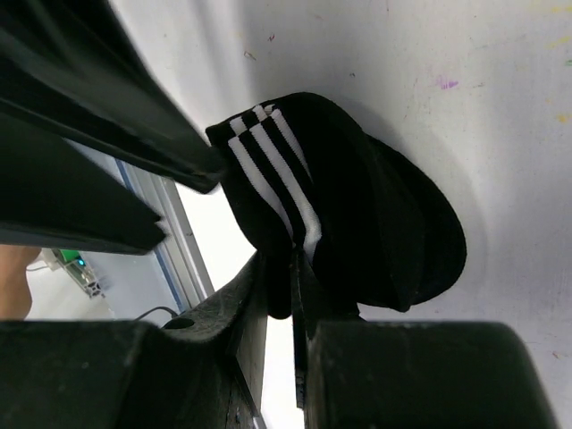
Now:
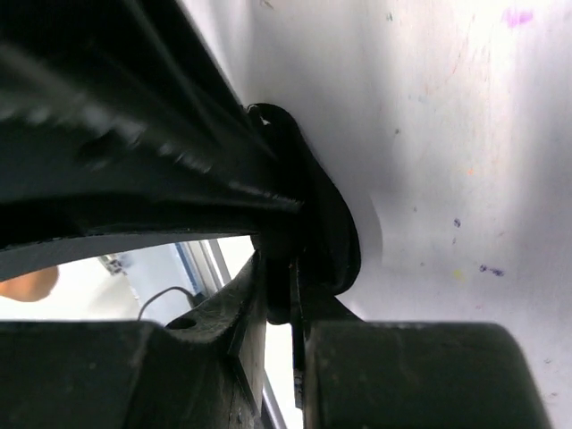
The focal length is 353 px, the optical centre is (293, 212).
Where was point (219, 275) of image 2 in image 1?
[203, 292]
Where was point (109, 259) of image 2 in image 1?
[87, 282]
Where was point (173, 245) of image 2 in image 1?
[156, 261]
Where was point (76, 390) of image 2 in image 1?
on the gripper
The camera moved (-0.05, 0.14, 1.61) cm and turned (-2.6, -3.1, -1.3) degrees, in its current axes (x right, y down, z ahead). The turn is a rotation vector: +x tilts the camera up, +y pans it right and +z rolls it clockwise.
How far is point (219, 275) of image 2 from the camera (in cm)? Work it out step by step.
Same point in image 1: (203, 292)
Lens distortion: small
Corrected for the turn = (203, 292) rotated by (2.6, 3.1, 1.3) degrees = (222, 273)
Shift in x = 222 − 219 = 3 px, too small to triangulate
Estimated depth ≈ 27.4 cm
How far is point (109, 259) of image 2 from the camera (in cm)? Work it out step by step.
Same point in image 1: (87, 282)
Lens distortion: small
Corrected for the turn = (87, 282) rotated by (2.6, 3.1, 1.3) degrees = (112, 259)
Shift in x = 112 − 109 = 3 px, too small to triangulate
Estimated depth ≈ 71.0 cm
